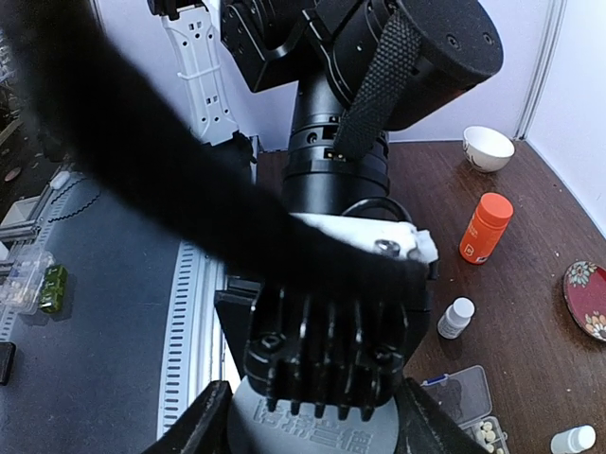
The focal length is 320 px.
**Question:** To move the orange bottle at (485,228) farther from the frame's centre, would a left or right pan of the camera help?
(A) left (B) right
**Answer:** (A) left

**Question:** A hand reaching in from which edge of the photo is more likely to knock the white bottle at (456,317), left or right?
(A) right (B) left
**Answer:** (A) right

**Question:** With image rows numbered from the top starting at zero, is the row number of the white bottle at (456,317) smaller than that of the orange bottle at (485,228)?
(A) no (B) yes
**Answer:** (A) no

